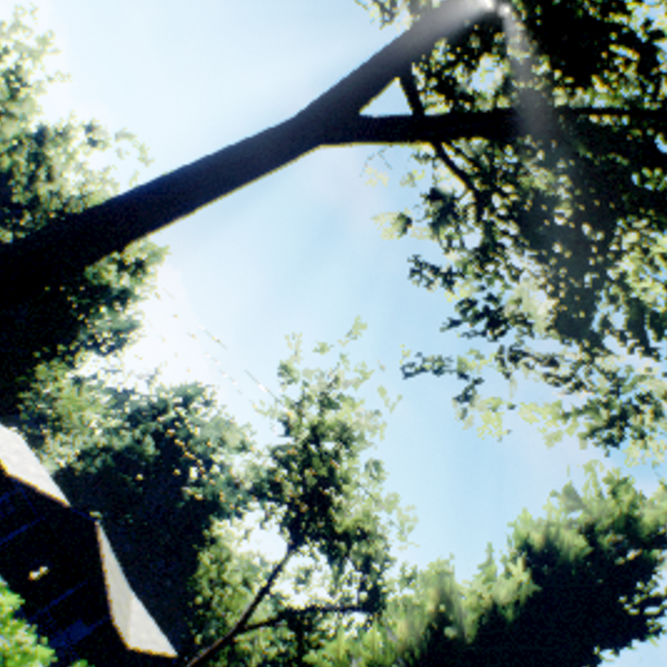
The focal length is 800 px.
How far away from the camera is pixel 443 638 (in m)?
16.9

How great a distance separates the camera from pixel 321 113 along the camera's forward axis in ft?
33.3

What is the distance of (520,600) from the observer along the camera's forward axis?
17112mm

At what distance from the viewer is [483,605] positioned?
1745 centimetres

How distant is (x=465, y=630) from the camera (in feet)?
54.1

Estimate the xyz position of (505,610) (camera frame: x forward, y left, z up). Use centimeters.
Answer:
(1750, -398, -635)

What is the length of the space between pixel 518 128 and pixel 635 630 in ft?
41.9

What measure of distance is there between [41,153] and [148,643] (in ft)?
102

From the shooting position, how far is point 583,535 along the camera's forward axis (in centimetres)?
1915

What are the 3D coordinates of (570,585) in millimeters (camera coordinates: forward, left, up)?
(17832, -5582, -5910)

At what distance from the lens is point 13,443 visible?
58.7 meters

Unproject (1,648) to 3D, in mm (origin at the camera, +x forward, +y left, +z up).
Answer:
(15120, 6143, -5966)

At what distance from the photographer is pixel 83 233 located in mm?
8495

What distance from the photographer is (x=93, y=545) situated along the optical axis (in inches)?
1796

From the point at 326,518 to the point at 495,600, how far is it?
878 inches
